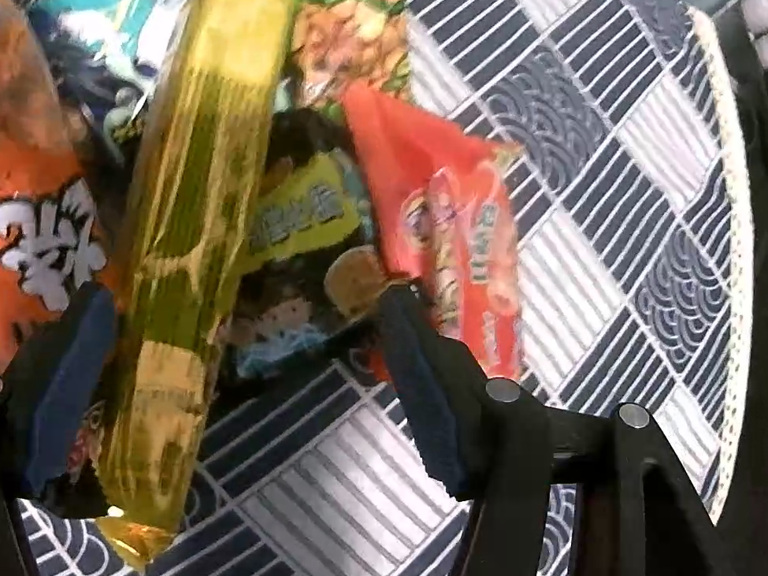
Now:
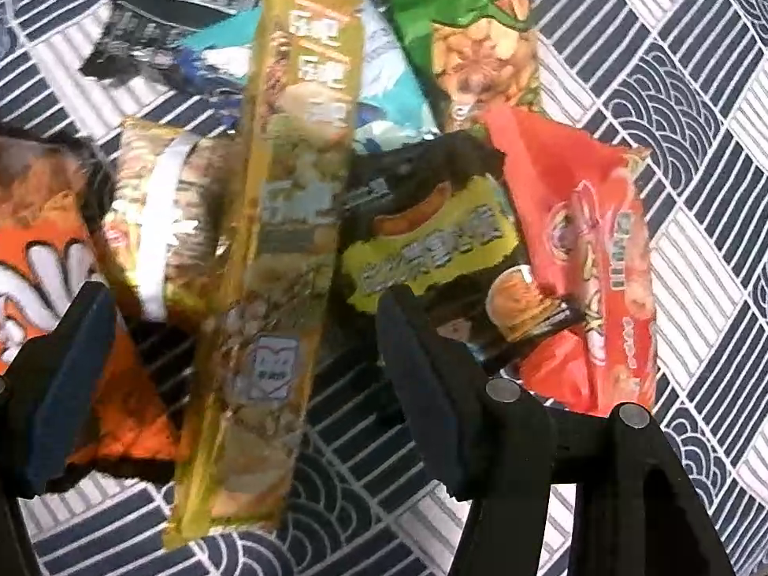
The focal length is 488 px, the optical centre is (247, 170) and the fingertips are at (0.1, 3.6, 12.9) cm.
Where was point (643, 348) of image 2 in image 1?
[506, 344]
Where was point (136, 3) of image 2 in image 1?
out of view
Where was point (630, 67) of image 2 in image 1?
[513, 65]
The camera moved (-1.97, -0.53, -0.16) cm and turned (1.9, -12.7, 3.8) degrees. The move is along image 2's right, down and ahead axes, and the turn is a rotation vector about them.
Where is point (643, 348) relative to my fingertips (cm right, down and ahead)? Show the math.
Same point in image 1: (506, 344)
Lens distortion: too large to triangulate
Estimated depth ≈ 14.7 cm
Right of the camera ≈ 17.1 cm
Down from the camera ≈ 7.7 cm
From the fingertips = (right, down, depth) - fingertips = (17.1, 7.7, 14.7) - (0.1, 3.6, 12.9) = (17.0, 4.1, 1.8) cm
Between the fingers? no
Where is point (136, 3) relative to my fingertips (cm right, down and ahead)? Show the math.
Same point in image 1: out of view, so can't triangulate
Estimated depth ≈ 21.7 cm
Right of the camera ≈ -5.2 cm
Down from the camera ≈ -7.9 cm
From the fingertips = (right, down, depth) - fingertips = (-5.2, -7.9, 21.7) - (0.1, 3.6, 12.9) = (-5.3, -11.5, 8.8) cm
Between the fingers? no
